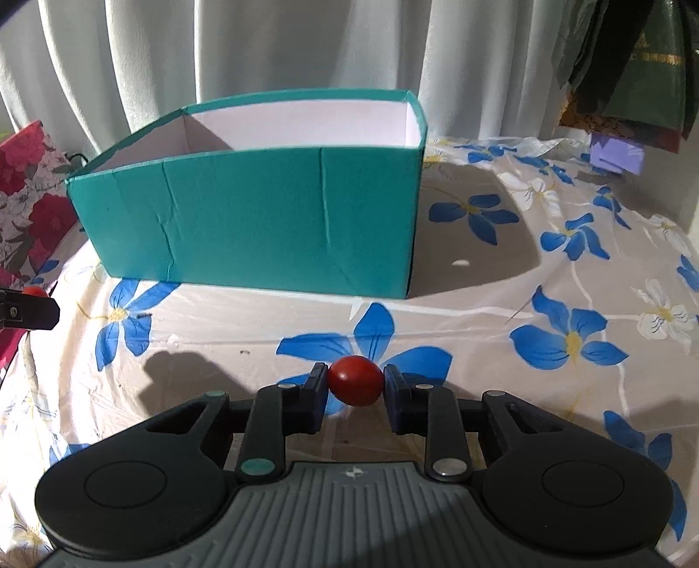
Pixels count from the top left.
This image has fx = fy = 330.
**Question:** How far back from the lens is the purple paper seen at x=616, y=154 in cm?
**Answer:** 28.9

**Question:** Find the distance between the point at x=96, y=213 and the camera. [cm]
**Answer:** 19.8

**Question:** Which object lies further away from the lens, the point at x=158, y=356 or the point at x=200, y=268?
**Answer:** point at x=200, y=268

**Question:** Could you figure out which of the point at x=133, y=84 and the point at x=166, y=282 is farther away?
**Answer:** point at x=133, y=84

